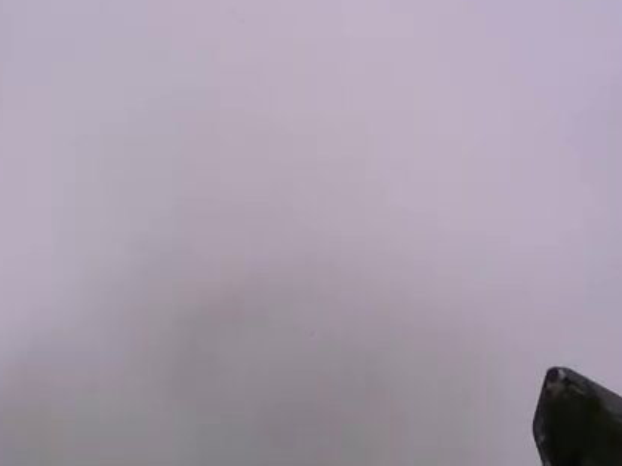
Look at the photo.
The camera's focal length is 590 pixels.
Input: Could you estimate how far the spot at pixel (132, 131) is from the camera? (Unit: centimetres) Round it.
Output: 15 centimetres
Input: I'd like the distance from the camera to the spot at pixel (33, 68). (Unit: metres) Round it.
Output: 0.15 metres
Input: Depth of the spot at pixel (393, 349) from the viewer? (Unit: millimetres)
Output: 163 millimetres
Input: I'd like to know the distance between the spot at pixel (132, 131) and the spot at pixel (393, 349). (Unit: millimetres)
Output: 90 millimetres
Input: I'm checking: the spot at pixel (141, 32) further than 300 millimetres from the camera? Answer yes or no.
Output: No
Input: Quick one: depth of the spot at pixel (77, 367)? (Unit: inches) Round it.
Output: 5 inches
